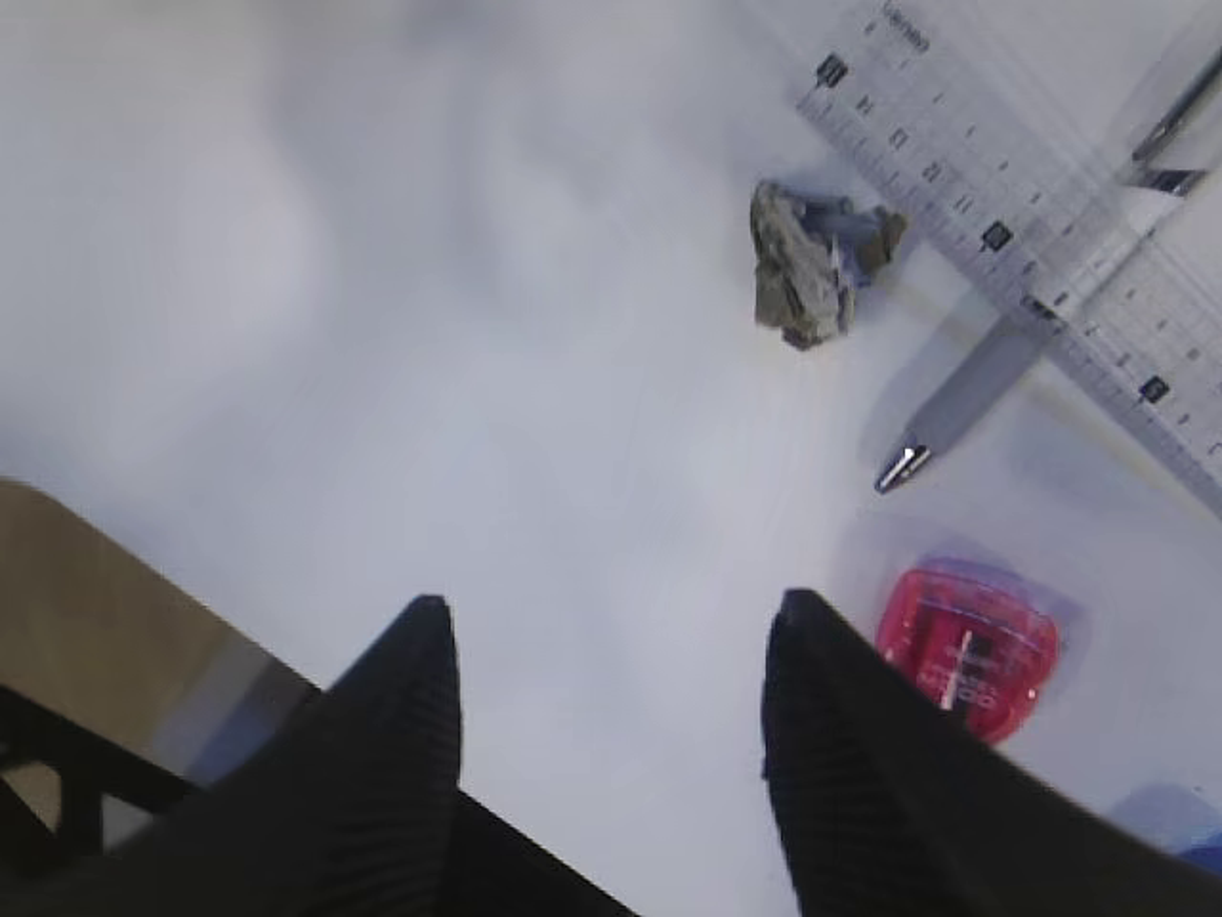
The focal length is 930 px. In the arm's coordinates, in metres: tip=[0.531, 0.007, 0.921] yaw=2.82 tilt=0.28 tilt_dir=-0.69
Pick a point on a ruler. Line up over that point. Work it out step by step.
Ruler: pixel (1033, 224)
Going straight down, the gripper lands at: (723, 367)
Offset right in the picture ≈ 0.067 m
Offset up in the picture ≈ 0.038 m
Picture right, in the arm's axes = (cos(yaw), sin(yaw)) = (cos(2.82), sin(2.82)) = (-0.949, 0.316)
Picture up, in the arm's axes = (-sin(yaw), cos(yaw)) = (-0.316, -0.949)
Move = offset right × picture right + offset up × picture up = 0.067 × (-0.949, 0.316) + 0.038 × (-0.316, -0.949) = (-0.076, -0.015) m
Target = tip + move = (0.531, 0.007) + (-0.076, -0.015) = (0.455, -0.008) m
Length of the move = √((-0.076)² + (-0.015)²) = 0.077 m
Lined up before moving (within 0.02 m)? 0.077 ≥ 0.02, so no
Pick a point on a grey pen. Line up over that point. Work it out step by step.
Grey pen: pixel (1007, 352)
Going straight down, the gripper lands at: (723, 367)
Offset right in the picture ≈ 0.065 m
Offset up in the picture ≈ 0.009 m
Picture right, in the arm's axes = (cos(yaw), sin(yaw)) = (cos(2.82), sin(2.82)) = (-0.949, 0.316)
Picture up, in the arm's axes = (-sin(yaw), cos(yaw)) = (-0.316, -0.949)
Move = offset right × picture right + offset up × picture up = 0.065 × (-0.949, 0.316) + 0.009 × (-0.316, -0.949) = (-0.065, 0.012) m
Target = tip + move = (0.531, 0.007) + (-0.065, 0.012) = (0.466, 0.019) m
Length of the move = √((-0.065)² + 0.012²) = 0.066 m
Lined up before moving (within 0.02 m)? 0.066 ≥ 0.02, so no
